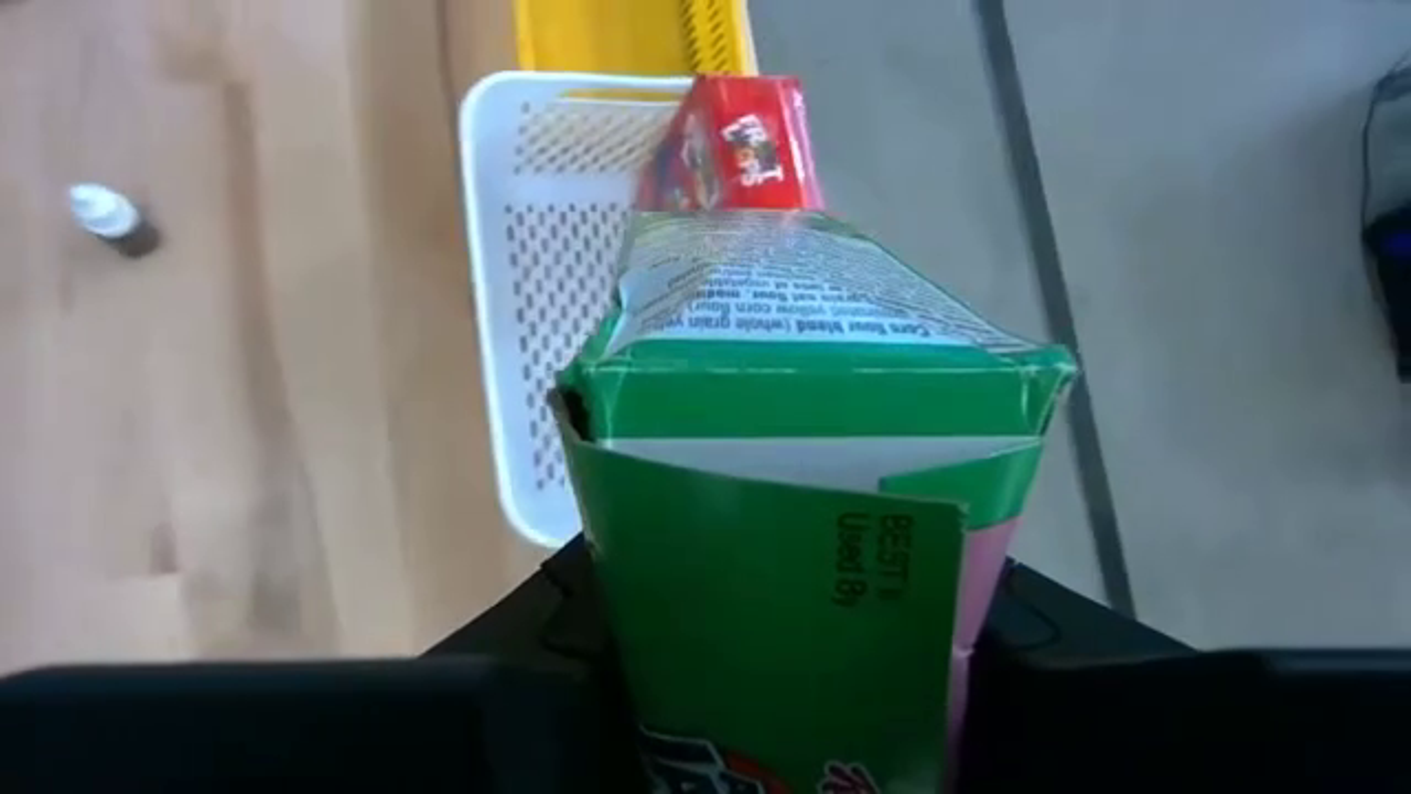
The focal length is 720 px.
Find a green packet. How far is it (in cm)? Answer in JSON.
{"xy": [801, 409], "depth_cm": 5.6}
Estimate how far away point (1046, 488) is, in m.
1.518
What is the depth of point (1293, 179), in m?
1.957
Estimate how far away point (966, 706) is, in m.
0.064
